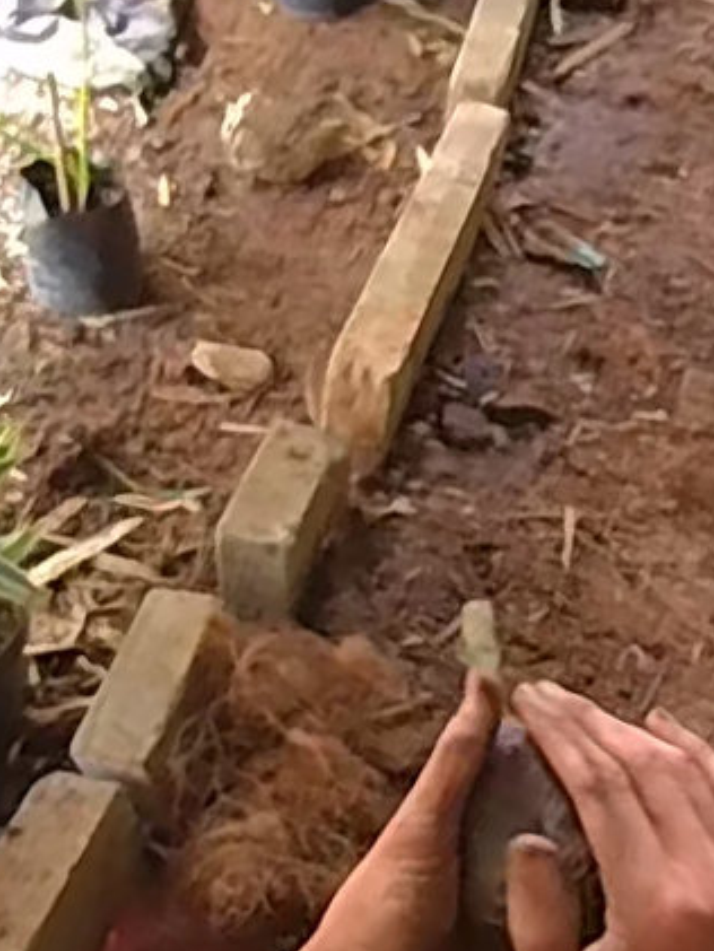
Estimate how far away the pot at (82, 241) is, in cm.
161.3
